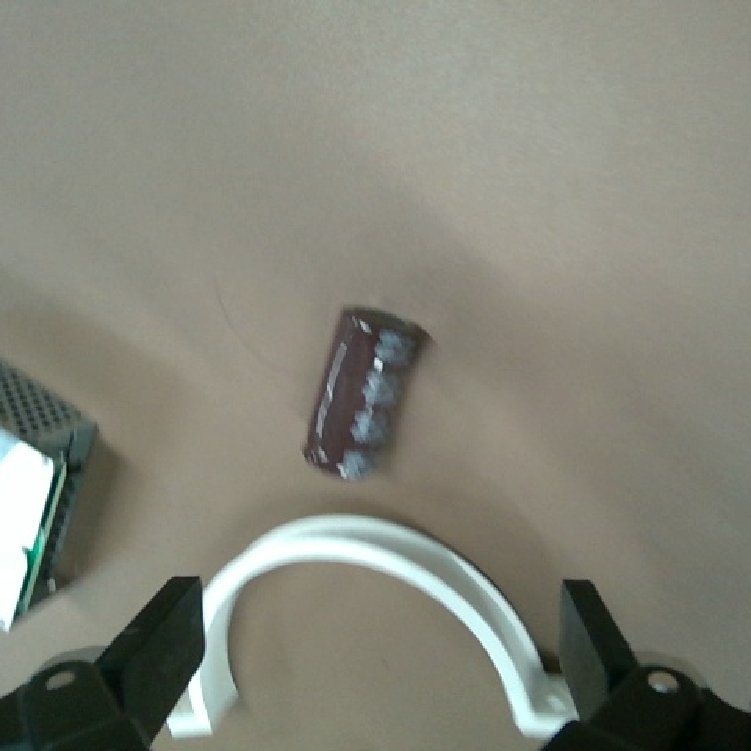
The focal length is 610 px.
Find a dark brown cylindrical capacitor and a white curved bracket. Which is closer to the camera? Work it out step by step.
Dark brown cylindrical capacitor: at (377, 344), depth ≈ 21.4 cm
White curved bracket: at (409, 556), depth ≈ 24.4 cm
Comparison: 21.4 < 24.4
Closer to the camera: dark brown cylindrical capacitor
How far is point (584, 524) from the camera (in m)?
0.238
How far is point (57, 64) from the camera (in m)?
0.253
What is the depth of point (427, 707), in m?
0.277
